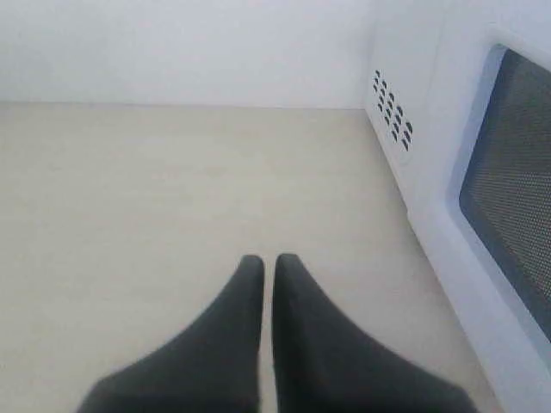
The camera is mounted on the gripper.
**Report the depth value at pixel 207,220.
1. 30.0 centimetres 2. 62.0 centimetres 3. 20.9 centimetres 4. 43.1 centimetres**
4.

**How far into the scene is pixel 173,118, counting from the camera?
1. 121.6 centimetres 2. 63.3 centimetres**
2.

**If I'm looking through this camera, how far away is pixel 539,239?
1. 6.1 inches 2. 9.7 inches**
2.

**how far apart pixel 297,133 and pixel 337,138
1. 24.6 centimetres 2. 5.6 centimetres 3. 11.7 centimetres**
2.

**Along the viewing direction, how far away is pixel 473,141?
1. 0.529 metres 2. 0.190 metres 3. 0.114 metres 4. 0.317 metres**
4.

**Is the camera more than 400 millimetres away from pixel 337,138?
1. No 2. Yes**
2.

